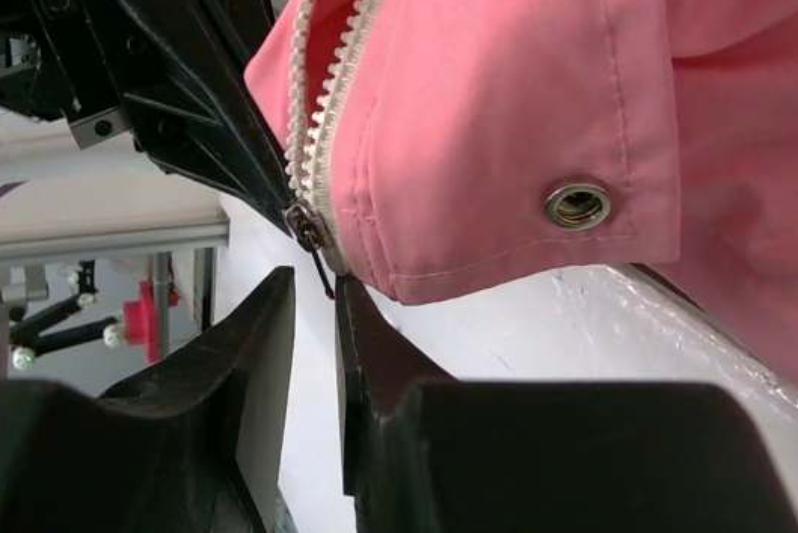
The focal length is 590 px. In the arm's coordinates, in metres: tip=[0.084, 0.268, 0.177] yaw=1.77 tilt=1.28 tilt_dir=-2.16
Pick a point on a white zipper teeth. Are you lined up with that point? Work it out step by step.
White zipper teeth: pixel (294, 151)
Where the gripper would land, going straight down: (728, 240)
Error right in the picture ≈ -0.003 m
Error up in the picture ≈ 0.033 m
Picture right, in the arm's axes = (cos(yaw), sin(yaw)) = (cos(1.77), sin(1.77)) = (-0.198, 0.980)
Picture up, in the arm's axes = (-sin(yaw), cos(yaw)) = (-0.980, -0.198)
Move = error right × picture right + error up × picture up = -0.003 × (-0.198, 0.980) + 0.033 × (-0.980, -0.198) = (-0.032, -0.009) m
New position = tip + move = (0.084, 0.268) + (-0.032, -0.009) = (0.052, 0.259) m
Distance to move = √((-0.032)² + (-0.009)²) = 0.033 m
Lined up (within 0.02 m)? 0.033 ≥ 0.02, so no
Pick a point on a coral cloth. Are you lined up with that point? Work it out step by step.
Coral cloth: pixel (589, 21)
Where the gripper would land, going straight down: (728, 240)
Error right in the picture ≈ 0.057 m (measured in the arm's xy plane; from this camera angle, the point appears left of the landing spot)
Error up in the picture ≈ 0.057 m
Picture right, in the arm's axes = (cos(yaw), sin(yaw)) = (cos(1.77), sin(1.77)) = (-0.198, 0.980)
Picture up, in the arm's axes = (-sin(yaw), cos(yaw)) = (-0.980, -0.198)
Move = error right × picture right + error up × picture up = 0.057 × (-0.198, 0.980) + 0.057 × (-0.980, -0.198) = (-0.067, 0.045) m
New position = tip + move = (0.084, 0.268) + (-0.067, 0.045) = (0.017, 0.313) m
Distance to move = √((-0.067)² + 0.045²) = 0.081 m
Lined up (within 0.02 m)? 0.081 ≥ 0.02, so no
